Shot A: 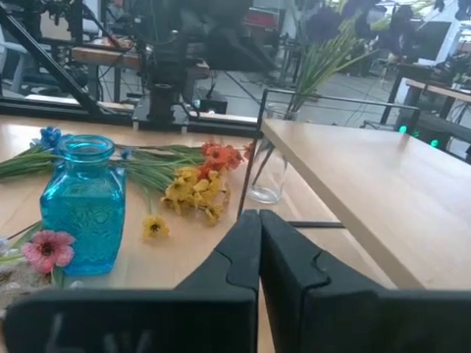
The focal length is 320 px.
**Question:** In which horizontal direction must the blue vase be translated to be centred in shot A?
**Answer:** right

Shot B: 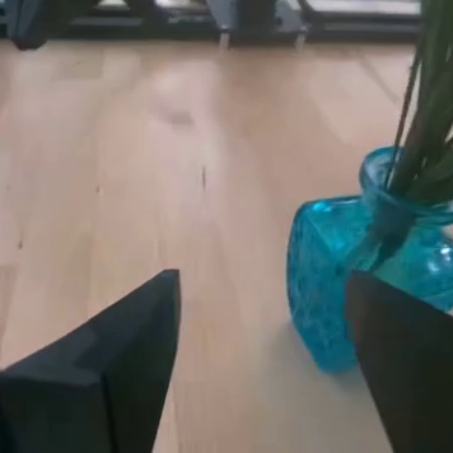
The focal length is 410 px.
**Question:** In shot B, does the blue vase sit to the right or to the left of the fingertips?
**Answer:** right

